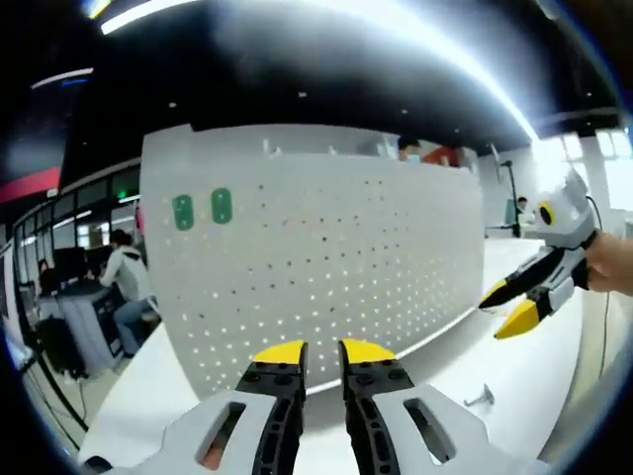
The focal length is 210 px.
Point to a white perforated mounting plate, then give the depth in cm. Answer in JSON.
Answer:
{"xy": [316, 257], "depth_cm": 28.2}

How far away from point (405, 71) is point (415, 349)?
8.736 feet

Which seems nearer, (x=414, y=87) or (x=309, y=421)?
(x=309, y=421)

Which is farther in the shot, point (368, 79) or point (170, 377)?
point (368, 79)

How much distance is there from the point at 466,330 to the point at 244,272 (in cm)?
48.4

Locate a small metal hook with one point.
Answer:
[482, 397]

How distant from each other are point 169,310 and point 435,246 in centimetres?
45.7

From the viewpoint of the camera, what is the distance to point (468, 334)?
0.351 m

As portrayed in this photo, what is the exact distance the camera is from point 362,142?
3159mm

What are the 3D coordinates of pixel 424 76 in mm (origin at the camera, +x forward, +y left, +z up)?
(1716, -1275, 1996)

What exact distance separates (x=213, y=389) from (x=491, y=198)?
5797 mm

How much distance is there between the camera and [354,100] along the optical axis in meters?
2.310

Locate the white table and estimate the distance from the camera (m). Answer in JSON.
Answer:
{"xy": [168, 386], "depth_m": 0.263}

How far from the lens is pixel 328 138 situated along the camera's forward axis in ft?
9.737

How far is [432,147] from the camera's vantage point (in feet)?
11.752

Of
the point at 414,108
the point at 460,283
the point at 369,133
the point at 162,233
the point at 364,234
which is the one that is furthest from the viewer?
the point at 369,133

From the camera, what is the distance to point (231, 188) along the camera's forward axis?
0.239 metres

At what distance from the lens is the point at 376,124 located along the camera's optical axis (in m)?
2.953

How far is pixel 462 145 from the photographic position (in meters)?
3.691

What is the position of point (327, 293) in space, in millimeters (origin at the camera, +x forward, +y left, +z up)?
(290, -12, -73)
